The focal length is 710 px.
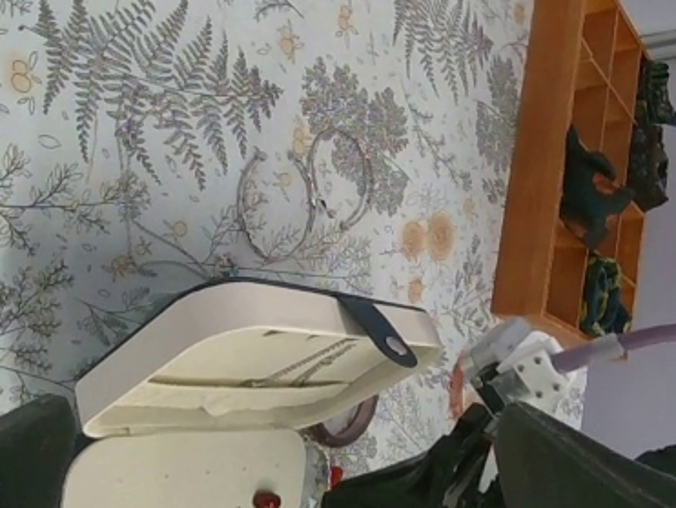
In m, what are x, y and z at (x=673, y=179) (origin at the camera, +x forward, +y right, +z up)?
(0.913, 0.414, 0.090)

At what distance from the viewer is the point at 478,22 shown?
0.627 m

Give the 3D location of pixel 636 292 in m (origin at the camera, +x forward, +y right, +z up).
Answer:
(0.825, 0.339, -0.045)

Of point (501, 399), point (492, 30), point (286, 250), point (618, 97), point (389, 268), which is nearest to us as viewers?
point (501, 399)

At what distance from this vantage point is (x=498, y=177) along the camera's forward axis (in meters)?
0.660

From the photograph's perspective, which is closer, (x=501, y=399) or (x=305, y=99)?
(x=501, y=399)

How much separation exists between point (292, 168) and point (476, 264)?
0.248m

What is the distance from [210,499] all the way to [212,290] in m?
0.145

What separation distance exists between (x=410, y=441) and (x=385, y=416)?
1.74 inches

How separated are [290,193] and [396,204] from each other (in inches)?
4.54

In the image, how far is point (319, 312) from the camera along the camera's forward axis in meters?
0.275

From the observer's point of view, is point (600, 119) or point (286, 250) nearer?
point (286, 250)

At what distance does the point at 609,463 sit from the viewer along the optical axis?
0.105m

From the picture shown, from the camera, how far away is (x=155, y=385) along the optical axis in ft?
0.950

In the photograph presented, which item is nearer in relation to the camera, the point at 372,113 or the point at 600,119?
the point at 372,113

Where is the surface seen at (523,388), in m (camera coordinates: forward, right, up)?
(0.320, 0.083, -0.061)

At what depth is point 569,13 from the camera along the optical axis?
2.257 feet

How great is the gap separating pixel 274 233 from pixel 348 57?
0.456 ft

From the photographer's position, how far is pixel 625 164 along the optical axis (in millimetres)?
795

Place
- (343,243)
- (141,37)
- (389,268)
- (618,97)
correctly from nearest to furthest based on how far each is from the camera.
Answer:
1. (141,37)
2. (343,243)
3. (389,268)
4. (618,97)

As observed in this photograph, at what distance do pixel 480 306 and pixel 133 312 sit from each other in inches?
14.56

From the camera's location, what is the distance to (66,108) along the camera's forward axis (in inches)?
12.63

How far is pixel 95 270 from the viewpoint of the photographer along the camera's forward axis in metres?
0.331
